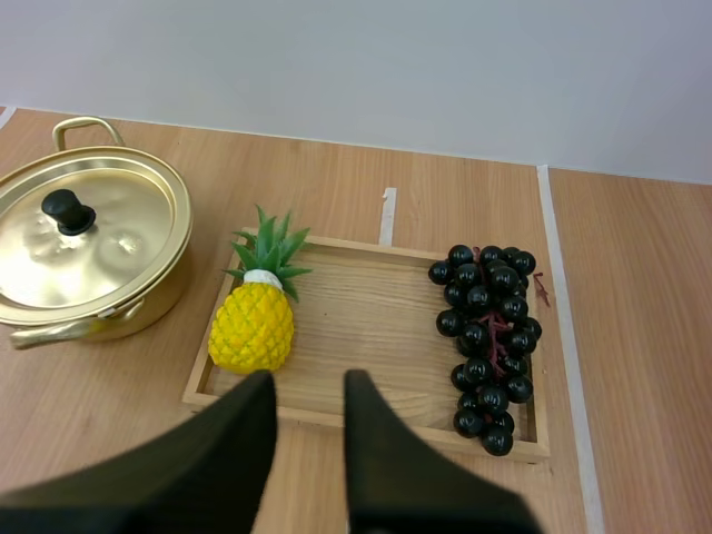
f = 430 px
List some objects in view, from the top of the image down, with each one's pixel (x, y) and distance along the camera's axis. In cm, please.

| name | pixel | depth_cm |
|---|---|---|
| gold metal pot | [94, 241] | 31.7 |
| wooden tray | [372, 308] | 36.9 |
| black grape bunch | [487, 319] | 33.1 |
| yellow toy pineapple | [253, 329] | 29.4 |

